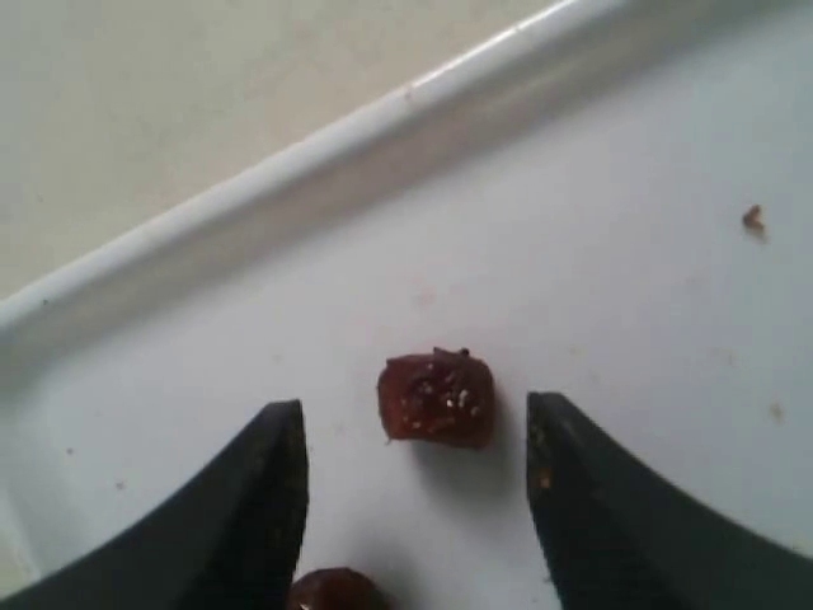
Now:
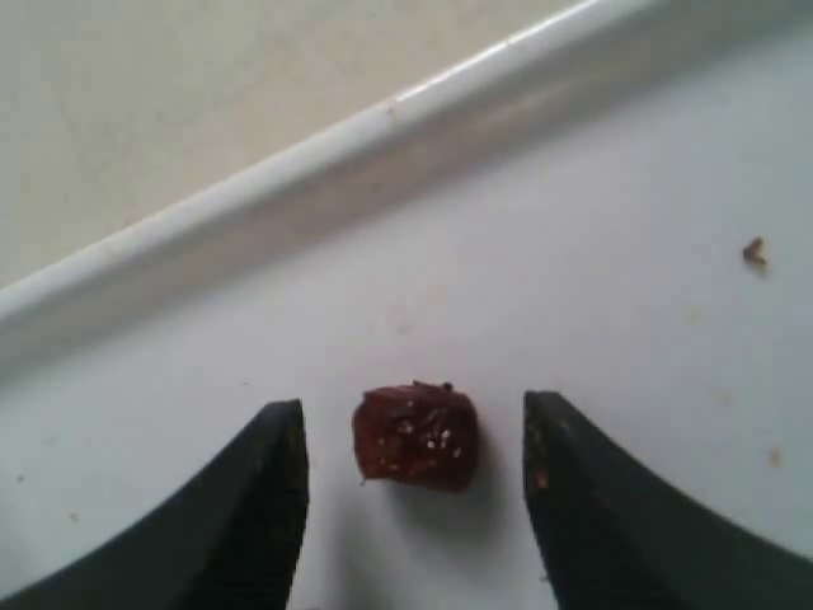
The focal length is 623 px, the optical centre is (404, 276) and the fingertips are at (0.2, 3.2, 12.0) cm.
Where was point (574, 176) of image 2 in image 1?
[581, 153]
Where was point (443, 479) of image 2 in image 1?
[462, 437]
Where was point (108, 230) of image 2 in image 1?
[147, 216]
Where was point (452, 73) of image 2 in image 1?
[465, 58]
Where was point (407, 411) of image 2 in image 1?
[427, 373]
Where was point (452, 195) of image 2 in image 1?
[466, 175]
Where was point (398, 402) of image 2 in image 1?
[419, 365]
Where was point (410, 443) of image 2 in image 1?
[430, 401]
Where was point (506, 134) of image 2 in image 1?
[515, 114]
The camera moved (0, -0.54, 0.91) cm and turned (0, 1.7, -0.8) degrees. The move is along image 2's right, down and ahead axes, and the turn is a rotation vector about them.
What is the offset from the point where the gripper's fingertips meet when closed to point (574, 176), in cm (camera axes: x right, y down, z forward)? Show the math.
In image 1: (581, 153)
Lens distortion: small, but the point shifts too little to triangulate reliably
Depth by eye ≈ 12.3 cm
Right of the camera = (x - centre x) * depth / focal length = (574 - 404) * 12.3 / 623 = 3.4 cm
Down from the camera = (y - centre y) * depth / focal length = (176 - 276) * 12.3 / 623 = -2.0 cm
From the fingertips = (right, down, depth) - fingertips = (3.4, -2.0, 12.3) - (0.2, 3.2, 12.0) = (3.2, -5.2, 0.3) cm
Between the fingers? no
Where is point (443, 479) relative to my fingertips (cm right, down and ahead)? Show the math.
In image 1: (462, 437)
Lens distortion: small
Without the rotation = (462, 437) rotated by (0, -1.7, 0.8) degrees = (441, 437)
Parallax in y = 437 - 479 = -42 px
Pixels from centre = 437 - 276 = 161 px
Depth = (focal length * move down - pixels from centre * move ahead) / parallax = (623 * (-0.54) - 161 * 0.91) / (-42) = (-336.42 - 146.51) / (-42) = -482.93 / (-42) = 11.5 cm
Right of the camera = (x - centre x) * depth / focal length = (443 - 404) * 11.5 / 623 = 0.7 cm
Down from the camera = (y - centre y) * depth / focal length = (479 - 276) * 11.5 / 623 = 3.7 cm
From the fingertips = (right, down, depth) - fingertips = (0.7, 3.7, 11.5) - (0.2, 3.2, 12.0) = (0.5, 0.5, -0.5) cm
Between the fingers? yes
